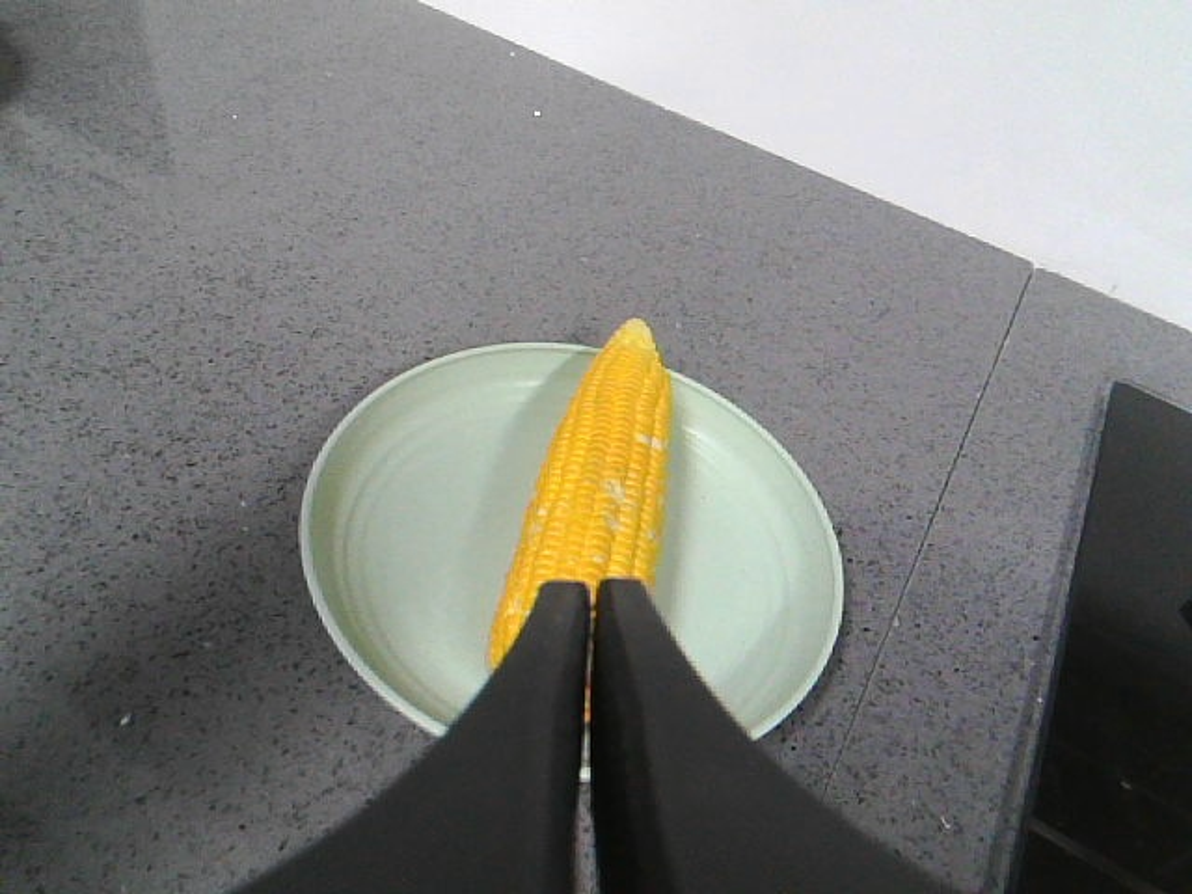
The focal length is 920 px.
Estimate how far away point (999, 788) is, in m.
0.318
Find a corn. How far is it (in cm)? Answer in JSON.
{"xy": [593, 513], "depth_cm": 30.4}
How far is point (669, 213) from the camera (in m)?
0.564
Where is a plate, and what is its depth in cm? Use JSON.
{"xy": [419, 483], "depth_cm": 35.7}
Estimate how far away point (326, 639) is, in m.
0.313
